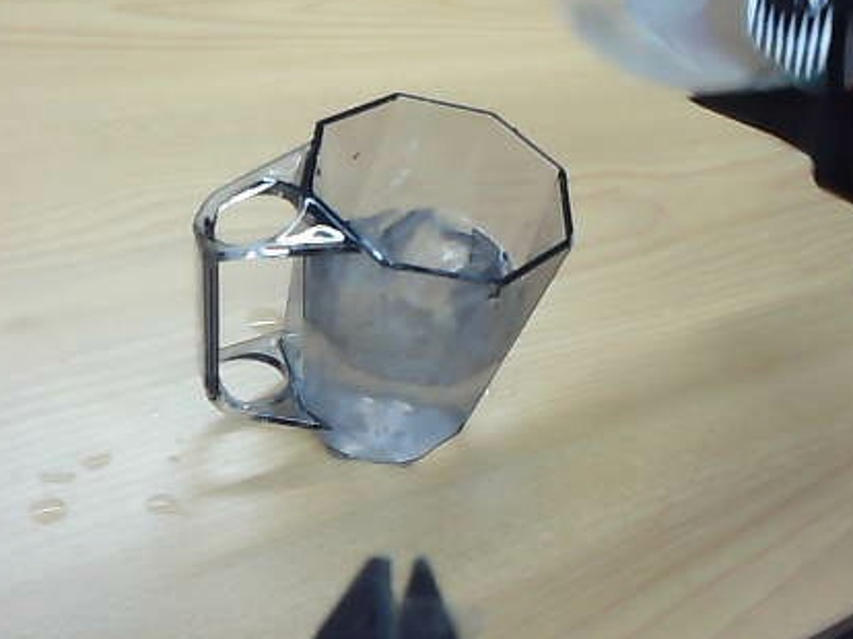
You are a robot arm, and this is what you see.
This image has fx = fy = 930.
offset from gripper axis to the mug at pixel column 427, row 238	Left by 1.5 cm, then down by 8.4 cm.
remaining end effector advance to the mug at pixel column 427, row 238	21.9 cm.
